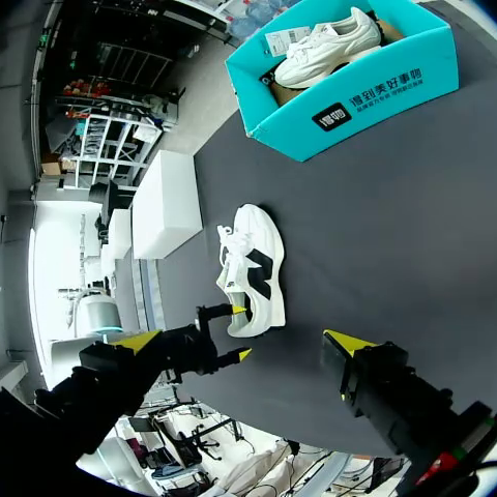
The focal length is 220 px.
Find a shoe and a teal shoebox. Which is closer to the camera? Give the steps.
Shoe: pixel (251, 247), depth ≈ 45.1 cm
Teal shoebox: pixel (366, 93), depth ≈ 22.1 cm
Compare the depths: 22.1 < 45.1
Closer to the camera: teal shoebox
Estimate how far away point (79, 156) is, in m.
2.788
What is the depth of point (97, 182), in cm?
385.2
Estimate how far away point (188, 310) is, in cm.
79.1
